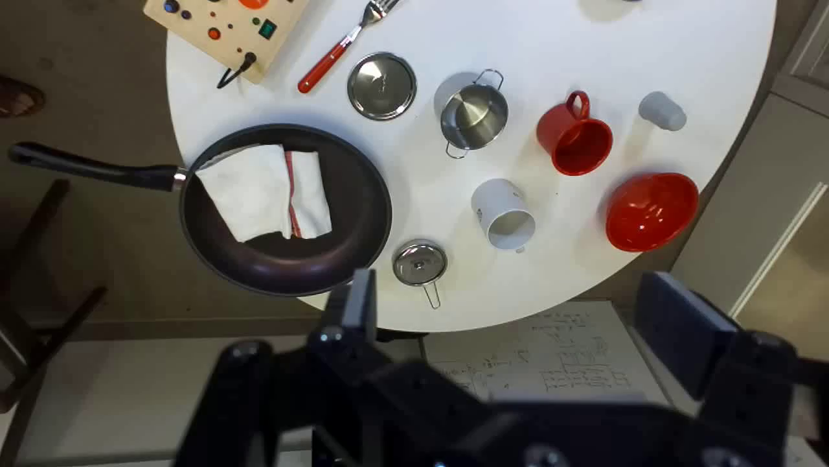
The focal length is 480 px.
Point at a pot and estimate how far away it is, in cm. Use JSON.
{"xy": [476, 117], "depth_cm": 66.3}
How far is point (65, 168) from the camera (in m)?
0.665
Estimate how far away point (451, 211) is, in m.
0.817
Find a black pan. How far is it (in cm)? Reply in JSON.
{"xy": [363, 168], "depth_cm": 72.4}
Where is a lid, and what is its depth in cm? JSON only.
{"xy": [381, 86], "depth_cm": 67.5}
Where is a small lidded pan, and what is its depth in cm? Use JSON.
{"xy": [420, 263], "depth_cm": 86.8}
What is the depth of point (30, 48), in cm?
121.4
